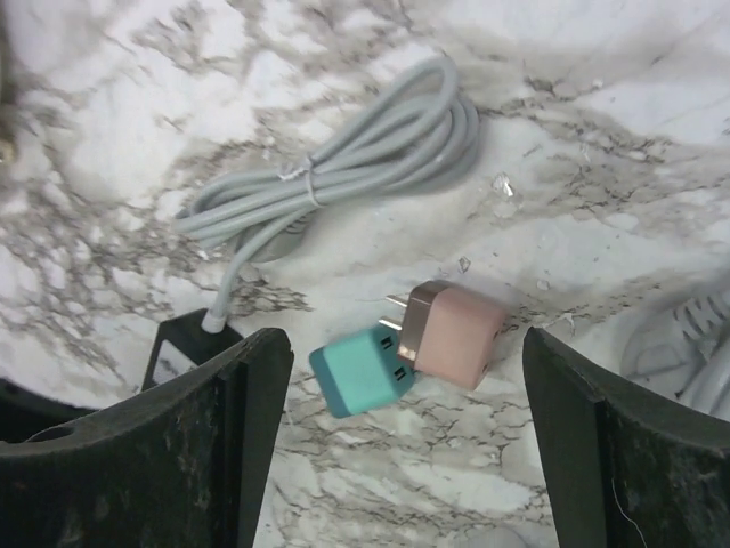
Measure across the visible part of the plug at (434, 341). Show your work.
Actual span ~ 4.4 cm
Edges: (423, 371), (455, 287)
Apparent span = sqrt((455 - 423)**2 + (371 - 287)**2) = 90 px
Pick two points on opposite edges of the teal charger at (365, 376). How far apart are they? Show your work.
Actual span ~ 4.0 cm
Edges: (349, 336), (377, 406)
Apparent span = sqrt((377 - 349)**2 + (406 - 336)**2) = 75 px
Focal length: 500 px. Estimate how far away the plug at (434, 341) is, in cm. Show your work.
Distance = focal length * actual span / apparent span = 500 * 4.4 / 90 = 24.4 cm
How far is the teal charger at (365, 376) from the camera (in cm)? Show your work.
Distance = focal length * actual span / apparent span = 500 * 4.0 / 75 = 26.7 cm
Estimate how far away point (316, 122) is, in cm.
27.8
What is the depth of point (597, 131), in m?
0.219
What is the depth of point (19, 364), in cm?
45.3
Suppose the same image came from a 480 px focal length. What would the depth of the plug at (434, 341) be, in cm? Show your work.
Distance = focal length * actual span / apparent span = 480 * 4.4 / 90 = 23.5 cm
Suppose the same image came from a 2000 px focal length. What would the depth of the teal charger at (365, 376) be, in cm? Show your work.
Distance = focal length * actual span / apparent span = 2000 * 4.0 / 75 = 106.7 cm
